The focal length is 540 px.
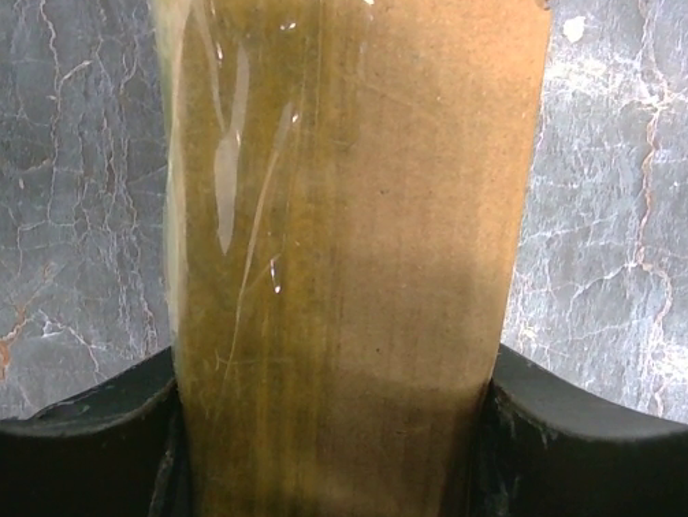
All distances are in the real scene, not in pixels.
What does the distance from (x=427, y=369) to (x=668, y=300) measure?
13.8cm

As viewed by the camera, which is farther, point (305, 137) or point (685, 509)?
point (305, 137)

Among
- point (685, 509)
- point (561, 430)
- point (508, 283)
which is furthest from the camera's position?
point (508, 283)

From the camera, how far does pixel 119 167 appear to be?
167mm

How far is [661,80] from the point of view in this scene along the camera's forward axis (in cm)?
16.1

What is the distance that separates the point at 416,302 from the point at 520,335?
0.117m

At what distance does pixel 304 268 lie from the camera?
7.8 centimetres

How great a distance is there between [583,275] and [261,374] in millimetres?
134

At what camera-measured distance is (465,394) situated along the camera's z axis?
0.086m

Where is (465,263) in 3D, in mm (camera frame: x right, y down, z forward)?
(18, 1, 79)

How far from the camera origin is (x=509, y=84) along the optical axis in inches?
2.88

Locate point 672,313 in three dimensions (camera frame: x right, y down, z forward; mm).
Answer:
(112, 19, 183)

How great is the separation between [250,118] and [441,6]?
1.15 inches

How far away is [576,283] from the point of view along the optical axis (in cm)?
17.9

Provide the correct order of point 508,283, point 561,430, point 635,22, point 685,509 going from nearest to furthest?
point 685,509 < point 561,430 < point 508,283 < point 635,22

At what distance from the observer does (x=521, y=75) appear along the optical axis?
73 millimetres

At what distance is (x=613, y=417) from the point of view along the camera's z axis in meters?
0.068

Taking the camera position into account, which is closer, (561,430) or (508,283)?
(561,430)

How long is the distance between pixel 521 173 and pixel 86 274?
150 mm

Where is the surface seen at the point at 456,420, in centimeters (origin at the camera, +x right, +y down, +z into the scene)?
(1.8, 2.6, 8.6)

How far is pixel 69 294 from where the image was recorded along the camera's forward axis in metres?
0.179

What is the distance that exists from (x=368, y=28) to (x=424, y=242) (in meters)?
0.031

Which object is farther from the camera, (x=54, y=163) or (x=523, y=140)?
(x=54, y=163)
